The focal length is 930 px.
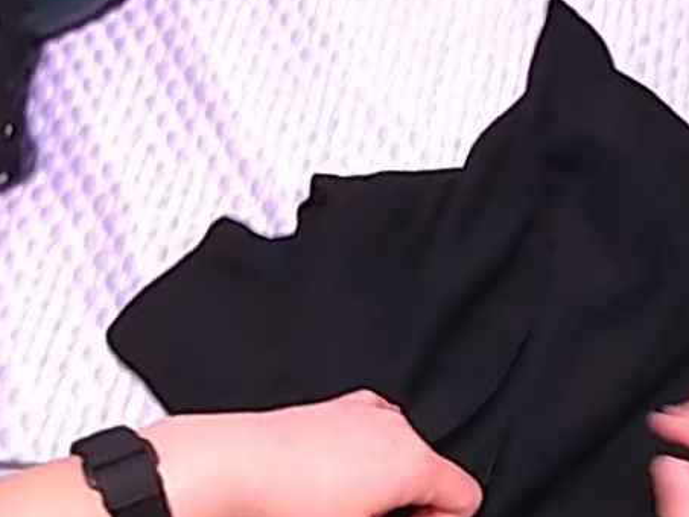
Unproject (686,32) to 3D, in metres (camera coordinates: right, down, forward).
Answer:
(0.256, -0.169, 0.675)

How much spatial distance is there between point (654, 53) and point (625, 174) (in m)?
0.117

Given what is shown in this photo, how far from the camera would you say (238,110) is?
67.4 centimetres

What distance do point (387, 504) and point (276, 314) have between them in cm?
20.3

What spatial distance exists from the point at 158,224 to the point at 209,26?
0.162 m

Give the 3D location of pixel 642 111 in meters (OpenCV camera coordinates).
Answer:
(0.208, -0.103, 0.633)

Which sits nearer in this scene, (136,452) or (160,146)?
(136,452)

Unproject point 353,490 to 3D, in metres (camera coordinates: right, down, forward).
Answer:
(0.004, 0.100, 0.402)

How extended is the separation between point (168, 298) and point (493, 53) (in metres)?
0.291

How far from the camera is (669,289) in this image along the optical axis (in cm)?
55.9

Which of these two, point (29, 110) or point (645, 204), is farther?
point (29, 110)

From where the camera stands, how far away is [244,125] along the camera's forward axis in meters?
0.670

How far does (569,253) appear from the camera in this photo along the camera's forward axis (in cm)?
58.1

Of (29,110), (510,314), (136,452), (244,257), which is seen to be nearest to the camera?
(136,452)

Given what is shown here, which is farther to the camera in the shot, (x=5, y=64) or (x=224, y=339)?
(x=5, y=64)

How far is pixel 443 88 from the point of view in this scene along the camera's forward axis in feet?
2.209

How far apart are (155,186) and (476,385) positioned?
0.880ft

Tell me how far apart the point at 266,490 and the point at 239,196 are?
0.295 m

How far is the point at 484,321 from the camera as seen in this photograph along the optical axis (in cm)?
55.5

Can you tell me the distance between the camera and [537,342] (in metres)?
0.547

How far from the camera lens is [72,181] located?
66.3 centimetres

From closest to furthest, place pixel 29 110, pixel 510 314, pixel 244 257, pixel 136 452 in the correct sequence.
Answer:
1. pixel 136 452
2. pixel 510 314
3. pixel 244 257
4. pixel 29 110

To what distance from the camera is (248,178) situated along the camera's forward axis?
2.149ft
